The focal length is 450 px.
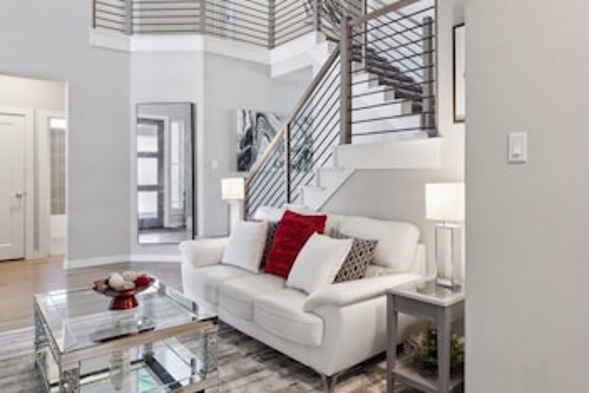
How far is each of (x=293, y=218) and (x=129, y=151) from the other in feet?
12.8

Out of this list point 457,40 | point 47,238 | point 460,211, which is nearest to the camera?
point 460,211

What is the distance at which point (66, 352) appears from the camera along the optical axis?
218cm

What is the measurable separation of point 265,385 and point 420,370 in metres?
0.87

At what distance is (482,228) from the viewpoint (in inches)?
73.4

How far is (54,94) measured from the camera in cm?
734

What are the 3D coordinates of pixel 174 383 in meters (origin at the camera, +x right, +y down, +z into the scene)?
(-0.59, 0.97, 2.51)

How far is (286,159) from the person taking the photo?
4.98m

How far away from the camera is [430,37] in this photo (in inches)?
139

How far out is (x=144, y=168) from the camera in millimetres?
6749

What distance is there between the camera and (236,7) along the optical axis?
7.52 m

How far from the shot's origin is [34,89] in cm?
719

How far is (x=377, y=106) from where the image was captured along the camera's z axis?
158 inches

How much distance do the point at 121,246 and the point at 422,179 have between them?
4.81m

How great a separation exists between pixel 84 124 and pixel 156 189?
47.9 inches

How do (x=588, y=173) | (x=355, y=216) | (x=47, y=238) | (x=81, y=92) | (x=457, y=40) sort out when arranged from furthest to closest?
(x=47, y=238)
(x=81, y=92)
(x=355, y=216)
(x=457, y=40)
(x=588, y=173)

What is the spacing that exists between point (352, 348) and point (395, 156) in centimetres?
153

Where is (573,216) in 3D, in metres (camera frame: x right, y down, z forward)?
(1.03, 0.07, 1.53)

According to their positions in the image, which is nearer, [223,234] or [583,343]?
[583,343]

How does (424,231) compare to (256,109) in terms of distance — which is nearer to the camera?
(424,231)

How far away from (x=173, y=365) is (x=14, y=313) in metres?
2.35

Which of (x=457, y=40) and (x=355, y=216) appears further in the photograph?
(x=355, y=216)

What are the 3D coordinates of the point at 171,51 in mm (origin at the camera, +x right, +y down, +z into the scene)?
(-1621, -2018, 6536)
